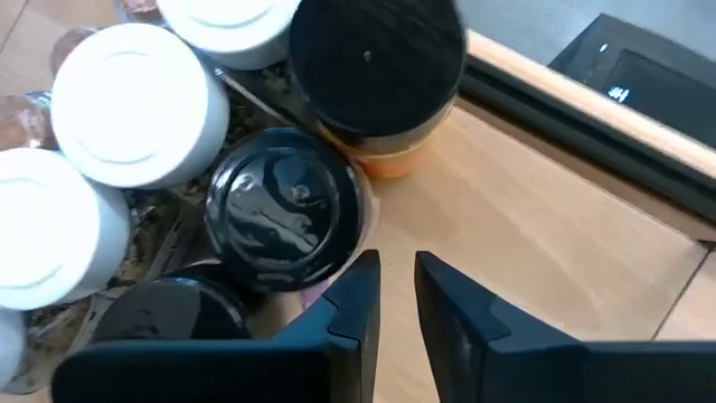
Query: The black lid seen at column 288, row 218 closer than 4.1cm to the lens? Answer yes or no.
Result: No.
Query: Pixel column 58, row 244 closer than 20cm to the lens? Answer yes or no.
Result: Yes.
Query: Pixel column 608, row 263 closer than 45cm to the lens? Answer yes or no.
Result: Yes.
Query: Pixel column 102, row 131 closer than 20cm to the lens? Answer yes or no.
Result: Yes.
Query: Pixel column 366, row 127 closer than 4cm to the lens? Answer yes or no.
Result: No.
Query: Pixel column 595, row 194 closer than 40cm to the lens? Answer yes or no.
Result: Yes.
